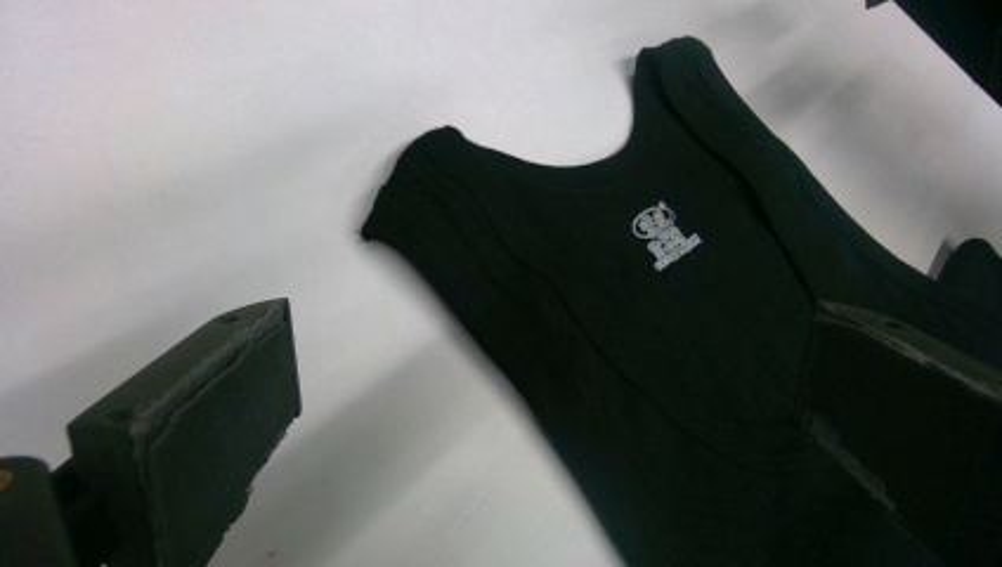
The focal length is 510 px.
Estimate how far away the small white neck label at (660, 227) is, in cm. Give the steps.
Actual span ≈ 2.3 cm
Edges: (648, 209), (680, 256)
Apparent span = √((680 - 648)² + (256 - 209)²) = 57 px
Distance from the camera = focal length × actual span / apparent span = 510 × 2.3 / 57 = 20.6 cm
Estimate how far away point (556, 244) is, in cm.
18.3
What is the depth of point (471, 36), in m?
0.215
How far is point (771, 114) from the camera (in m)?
0.276
